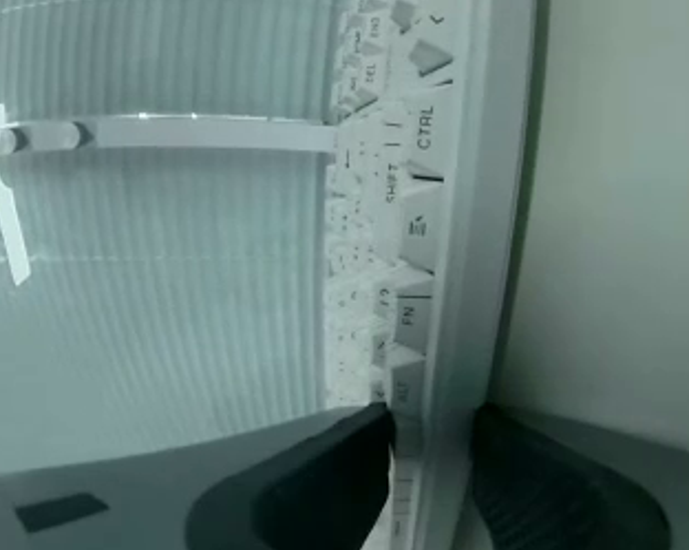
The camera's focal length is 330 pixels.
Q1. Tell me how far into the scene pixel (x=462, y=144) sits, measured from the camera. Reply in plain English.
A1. Estimated at 0.074 m.

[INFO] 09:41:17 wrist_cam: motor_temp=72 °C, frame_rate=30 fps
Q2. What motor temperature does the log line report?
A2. The log line reports a motor temperature of 72 °C.

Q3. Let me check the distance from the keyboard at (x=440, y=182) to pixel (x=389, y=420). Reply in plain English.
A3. ~0.075 m

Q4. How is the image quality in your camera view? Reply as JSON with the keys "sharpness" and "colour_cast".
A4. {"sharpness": "somewhat soft", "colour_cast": "greenish"}

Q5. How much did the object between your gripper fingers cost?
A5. I can't tell what the keyboard cost from this image.

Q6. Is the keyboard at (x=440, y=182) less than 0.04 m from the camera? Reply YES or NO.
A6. NO

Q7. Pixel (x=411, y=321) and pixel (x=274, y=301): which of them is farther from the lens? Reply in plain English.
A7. I'd go with pixel (x=274, y=301).

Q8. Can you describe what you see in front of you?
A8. I see a white keyboard running up and down my view, with its near edge between my two dark gripper fingers. To the left is a pale, ribbed surface with a light bar across it, and to the right is a plain, pale surface.

